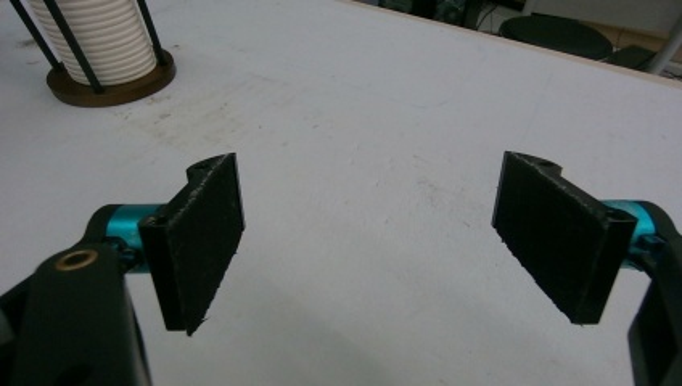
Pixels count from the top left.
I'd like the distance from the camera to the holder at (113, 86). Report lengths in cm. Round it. About 30 centimetres from the camera.
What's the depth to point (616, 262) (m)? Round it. 0.07 metres or so.
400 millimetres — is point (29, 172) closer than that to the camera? Yes
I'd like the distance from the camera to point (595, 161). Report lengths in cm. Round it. It's about 27 centimetres away.
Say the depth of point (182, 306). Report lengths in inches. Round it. Approximately 3 inches.
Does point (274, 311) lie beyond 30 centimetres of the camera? No
